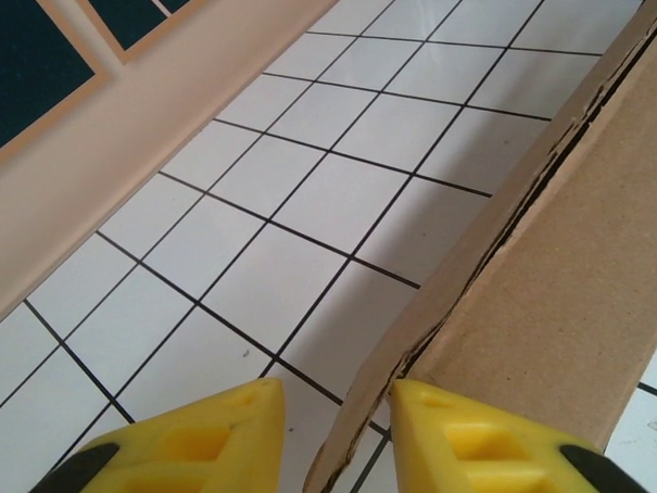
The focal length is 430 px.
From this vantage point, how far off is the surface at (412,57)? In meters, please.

Looks like 0.499 m.

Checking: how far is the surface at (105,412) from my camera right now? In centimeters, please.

I'd say 33.8 cm.

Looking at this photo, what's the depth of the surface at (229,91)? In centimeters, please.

Around 58.5 cm.

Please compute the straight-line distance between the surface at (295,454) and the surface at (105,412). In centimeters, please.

Somewhere around 16.8 cm.

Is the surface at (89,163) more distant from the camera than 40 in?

No

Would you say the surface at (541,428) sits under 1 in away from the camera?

No

